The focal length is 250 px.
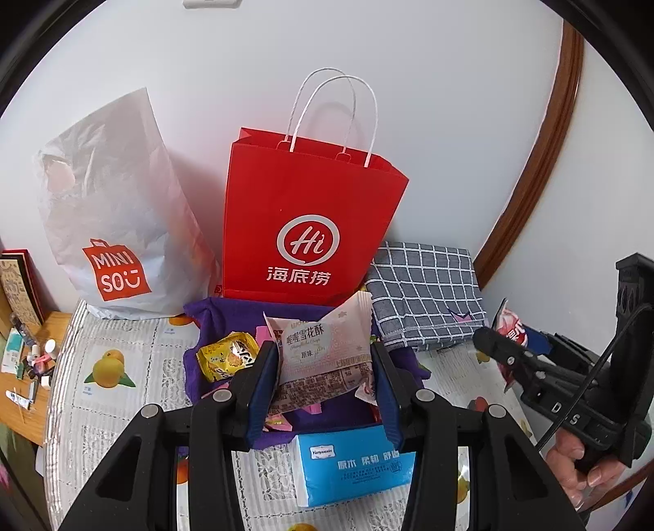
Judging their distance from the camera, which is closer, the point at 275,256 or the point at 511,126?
the point at 275,256

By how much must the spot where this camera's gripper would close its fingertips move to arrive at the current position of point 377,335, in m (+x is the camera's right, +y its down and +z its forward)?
(0.093, 0.054, 0.285)

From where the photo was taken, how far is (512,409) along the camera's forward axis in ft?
1.25

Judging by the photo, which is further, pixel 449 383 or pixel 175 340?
pixel 449 383

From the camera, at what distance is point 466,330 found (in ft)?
1.55

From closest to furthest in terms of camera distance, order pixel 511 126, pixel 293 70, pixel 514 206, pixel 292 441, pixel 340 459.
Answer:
pixel 340 459
pixel 292 441
pixel 293 70
pixel 511 126
pixel 514 206

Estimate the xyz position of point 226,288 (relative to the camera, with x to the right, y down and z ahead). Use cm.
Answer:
(-14.7, 0.8, 36.5)

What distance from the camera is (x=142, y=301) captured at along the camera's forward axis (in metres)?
0.29

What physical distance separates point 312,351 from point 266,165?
0.22 m

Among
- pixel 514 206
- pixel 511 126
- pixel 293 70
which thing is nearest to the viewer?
pixel 293 70

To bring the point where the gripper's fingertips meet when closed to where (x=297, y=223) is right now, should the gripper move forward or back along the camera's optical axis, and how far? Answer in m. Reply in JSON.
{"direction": "forward", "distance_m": 0.178}

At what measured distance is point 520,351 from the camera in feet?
0.40

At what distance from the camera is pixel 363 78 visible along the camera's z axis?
0.30 m

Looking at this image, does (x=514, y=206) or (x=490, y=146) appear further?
(x=514, y=206)

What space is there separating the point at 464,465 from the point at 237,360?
39.0 cm

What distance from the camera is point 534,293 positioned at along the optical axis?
505 millimetres

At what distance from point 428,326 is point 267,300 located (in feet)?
0.96

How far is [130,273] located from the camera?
25.8cm

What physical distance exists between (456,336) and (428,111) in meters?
0.44

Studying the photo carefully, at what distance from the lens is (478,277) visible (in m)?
0.67

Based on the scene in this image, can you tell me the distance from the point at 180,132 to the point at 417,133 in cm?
40.8

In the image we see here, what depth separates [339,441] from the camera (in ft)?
0.78

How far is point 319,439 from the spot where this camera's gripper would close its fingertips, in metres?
0.17

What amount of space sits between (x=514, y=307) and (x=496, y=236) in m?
0.21

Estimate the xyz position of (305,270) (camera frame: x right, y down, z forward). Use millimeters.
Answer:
(-26, -20, 370)

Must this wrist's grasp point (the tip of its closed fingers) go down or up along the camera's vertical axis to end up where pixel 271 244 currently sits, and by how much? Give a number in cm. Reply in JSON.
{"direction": "up", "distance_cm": 8.6}

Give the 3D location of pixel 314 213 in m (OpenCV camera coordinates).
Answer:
(-0.010, -0.088, 0.304)
